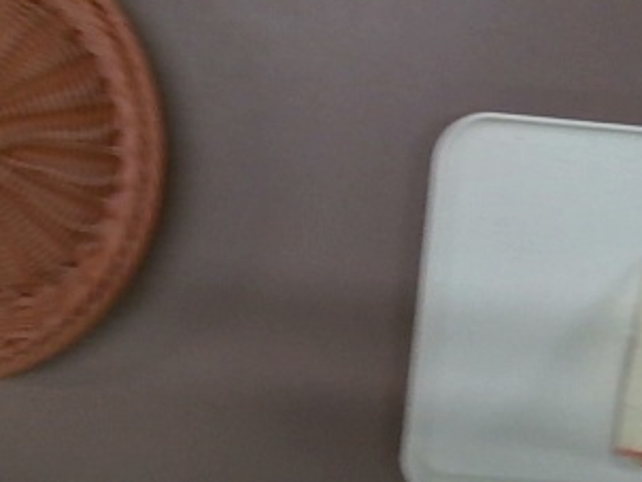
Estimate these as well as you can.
**Question:** how far away is the tray at column 504, row 370 from the camera in this shot
**Answer:** 0.552 m

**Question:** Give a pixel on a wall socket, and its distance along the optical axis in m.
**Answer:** No wall socket in view, so I can't say.

**Question:** Estimate the camera's range to the spot at column 581, row 257.
**Answer:** 0.538 m

